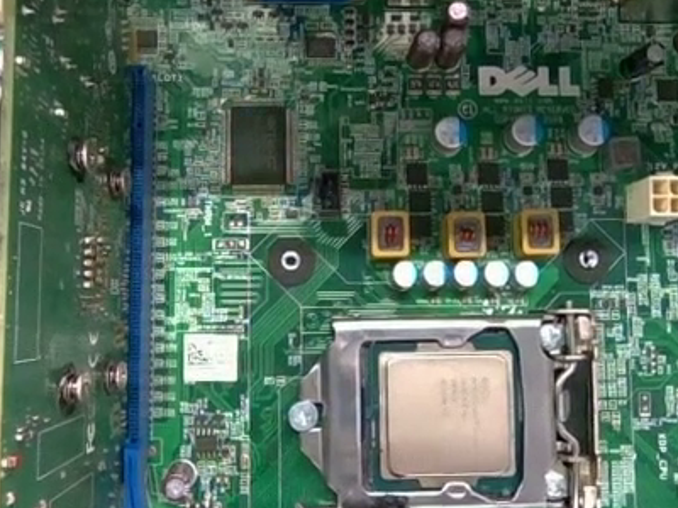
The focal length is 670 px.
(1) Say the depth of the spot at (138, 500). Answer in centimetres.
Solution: around 14.7 cm
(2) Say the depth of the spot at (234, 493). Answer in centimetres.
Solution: around 16.2 cm
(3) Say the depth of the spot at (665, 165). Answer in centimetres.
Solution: around 17.4 cm
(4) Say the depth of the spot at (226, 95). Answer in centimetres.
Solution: around 17.1 cm
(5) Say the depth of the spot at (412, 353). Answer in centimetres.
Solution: around 16.2 cm
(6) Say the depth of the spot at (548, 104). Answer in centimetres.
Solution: around 17.5 cm
